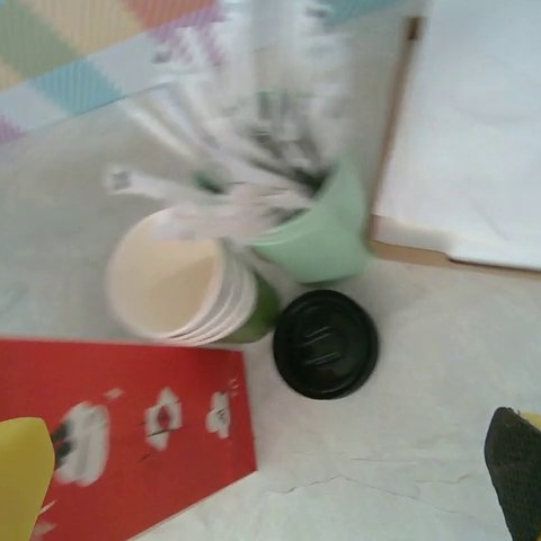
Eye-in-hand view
To extend this photo's scene beyond the gripper, continuing away from the round black lid seen at (325,344), should I add canvas on the left or right edge?
=> Left.
Which edge of the image, left or right, is the gripper closer to than the round black lid seen at (325,344) is?
=> Left.
